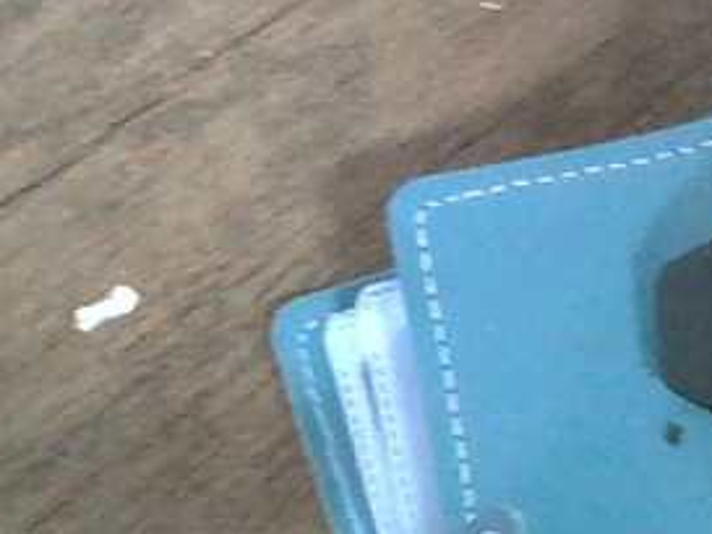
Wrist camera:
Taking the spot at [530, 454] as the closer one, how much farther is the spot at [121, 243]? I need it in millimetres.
about 25mm

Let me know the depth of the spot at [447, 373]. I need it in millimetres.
about 125mm

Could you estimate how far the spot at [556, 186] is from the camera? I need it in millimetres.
about 122mm

